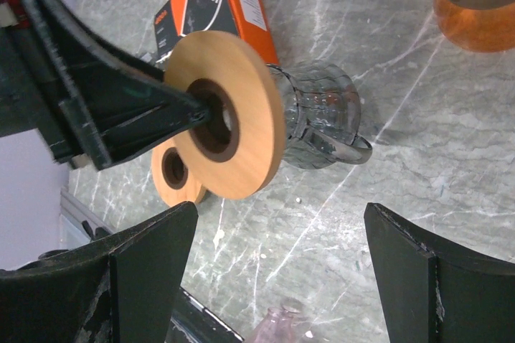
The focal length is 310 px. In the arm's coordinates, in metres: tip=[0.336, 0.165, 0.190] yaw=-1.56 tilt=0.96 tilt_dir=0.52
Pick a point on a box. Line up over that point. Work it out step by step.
Box: at (234, 16)
Where the gripper would land: (396, 177)
Error right in the picture: about -0.148 m
Error up in the picture: about 0.164 m
Picture right, in the arm's axes = (cos(yaw), sin(yaw)) = (cos(-1.56), sin(-1.56)) = (0.011, -1.000)
Picture up, in the arm's axes = (-sin(yaw), cos(yaw)) = (1.000, 0.011)
Move = error right * picture right + error up * picture up = -0.148 * (0.011, -1.000) + 0.164 * (1.000, 0.011) = (0.162, 0.150) m
New position = tip + move = (0.336, 0.165) + (0.162, 0.150) = (0.498, 0.315) m
Distance to move = sqrt(0.162^2 + 0.150^2) = 0.221 m
Lined up before moving (within 0.02 m)? 0.221 >= 0.02, so no
